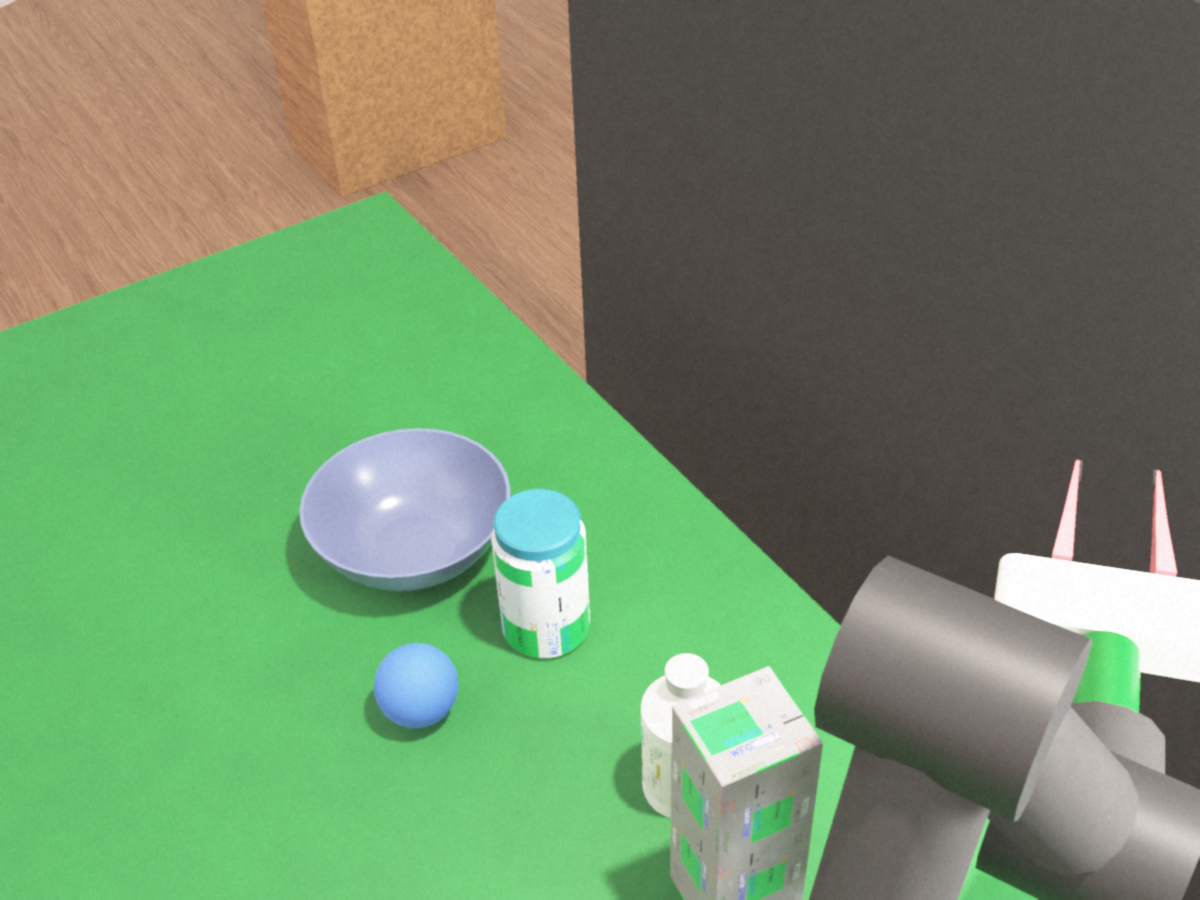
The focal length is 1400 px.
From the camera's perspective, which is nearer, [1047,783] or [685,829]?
[1047,783]

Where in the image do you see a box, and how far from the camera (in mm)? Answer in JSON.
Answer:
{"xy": [742, 792], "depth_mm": 855}

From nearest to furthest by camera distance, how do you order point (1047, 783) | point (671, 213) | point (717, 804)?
point (1047, 783)
point (717, 804)
point (671, 213)

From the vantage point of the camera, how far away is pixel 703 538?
127.4 cm

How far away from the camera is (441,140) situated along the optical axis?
337.6 cm

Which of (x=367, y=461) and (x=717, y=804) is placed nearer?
(x=717, y=804)

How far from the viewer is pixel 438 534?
50.48 inches

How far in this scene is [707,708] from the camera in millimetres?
882

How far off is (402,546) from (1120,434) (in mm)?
644

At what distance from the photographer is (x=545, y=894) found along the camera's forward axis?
101.8 centimetres

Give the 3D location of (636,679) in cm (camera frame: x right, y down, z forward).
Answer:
(3.0, 19.0, 115.9)

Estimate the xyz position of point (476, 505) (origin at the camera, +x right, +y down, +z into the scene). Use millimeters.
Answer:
(-114, 51, 1285)

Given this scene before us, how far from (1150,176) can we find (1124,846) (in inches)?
21.24

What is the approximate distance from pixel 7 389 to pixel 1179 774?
4.059ft

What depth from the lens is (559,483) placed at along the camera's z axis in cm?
133.2

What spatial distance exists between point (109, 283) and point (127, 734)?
2156 mm

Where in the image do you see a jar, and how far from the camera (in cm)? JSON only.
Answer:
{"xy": [541, 573], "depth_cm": 109.9}

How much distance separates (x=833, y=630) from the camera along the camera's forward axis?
1.19 meters

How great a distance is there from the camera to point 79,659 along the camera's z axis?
1193 mm
